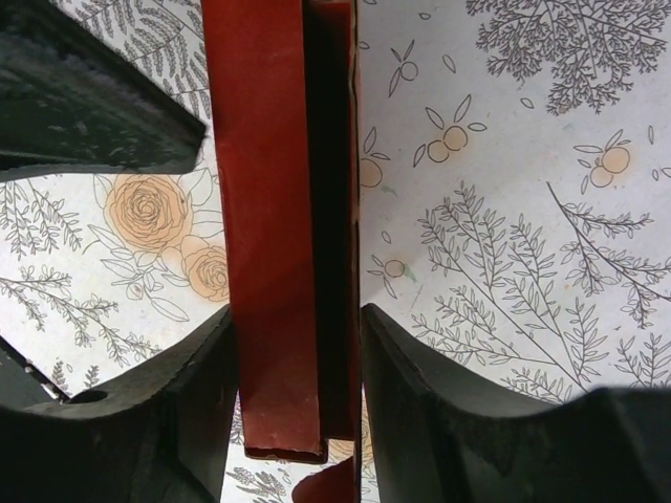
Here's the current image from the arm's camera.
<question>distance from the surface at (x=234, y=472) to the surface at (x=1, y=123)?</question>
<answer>Estimated: 0.217 m.</answer>
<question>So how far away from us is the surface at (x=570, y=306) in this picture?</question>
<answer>0.200 m.</answer>
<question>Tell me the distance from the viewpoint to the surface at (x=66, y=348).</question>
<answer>About 0.224 m from the camera.</answer>
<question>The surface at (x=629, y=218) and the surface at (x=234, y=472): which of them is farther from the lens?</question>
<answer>Probably the surface at (x=234, y=472).</answer>
